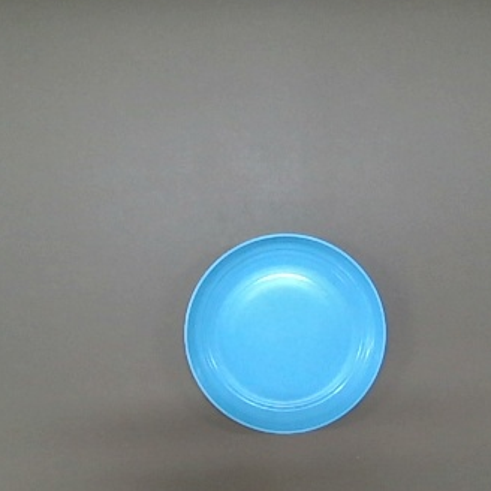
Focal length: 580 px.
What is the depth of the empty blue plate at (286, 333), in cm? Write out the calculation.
Real size ≈ 19.7 cm
Edges: (184, 333), (386, 333)
Size in pixels = 386 - 184 = 202 px
Distance = focal length * real size / size in pixels = 580 * 19.7 / 202 = 56.6 cm
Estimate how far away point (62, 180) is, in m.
0.583
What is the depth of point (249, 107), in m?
0.576
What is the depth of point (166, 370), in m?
0.597
